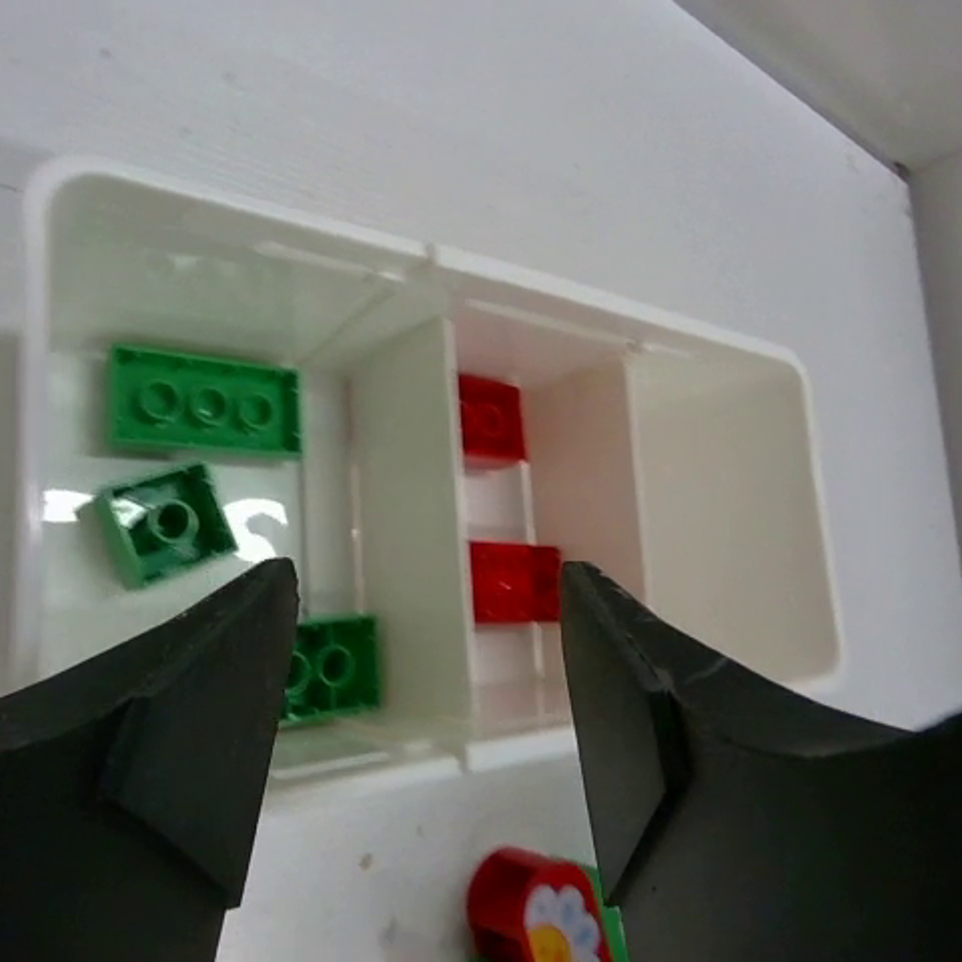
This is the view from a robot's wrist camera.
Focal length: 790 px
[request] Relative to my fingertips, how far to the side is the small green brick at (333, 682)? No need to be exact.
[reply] Left by 4 centimetres.
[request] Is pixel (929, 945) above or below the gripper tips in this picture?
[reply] Below.
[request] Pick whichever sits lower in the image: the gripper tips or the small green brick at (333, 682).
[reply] The small green brick at (333, 682).
